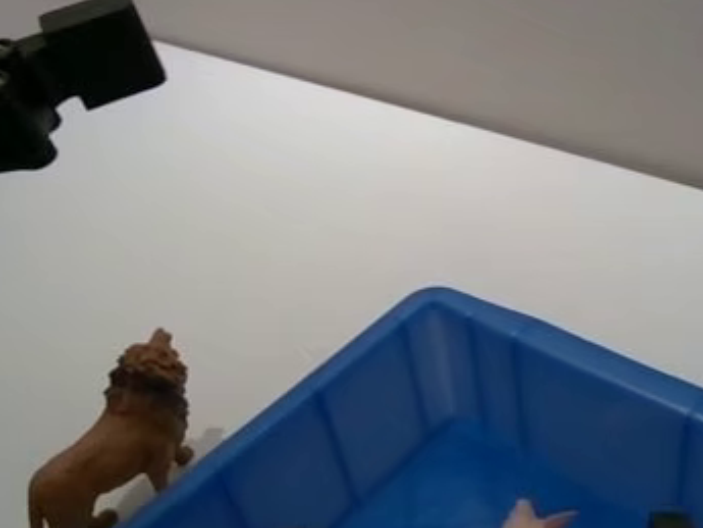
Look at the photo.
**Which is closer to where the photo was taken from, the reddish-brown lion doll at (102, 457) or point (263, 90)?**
reddish-brown lion doll at (102, 457)

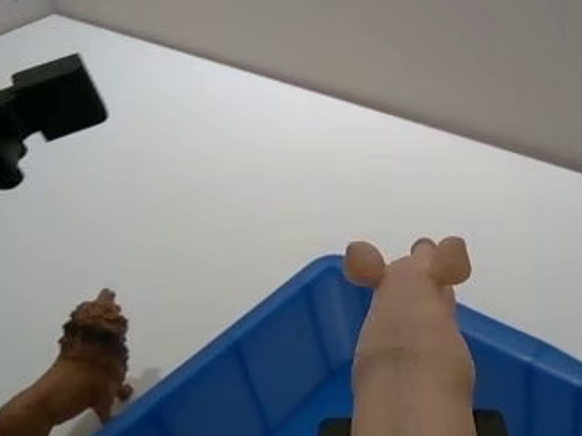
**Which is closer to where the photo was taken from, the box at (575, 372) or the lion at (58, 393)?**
box

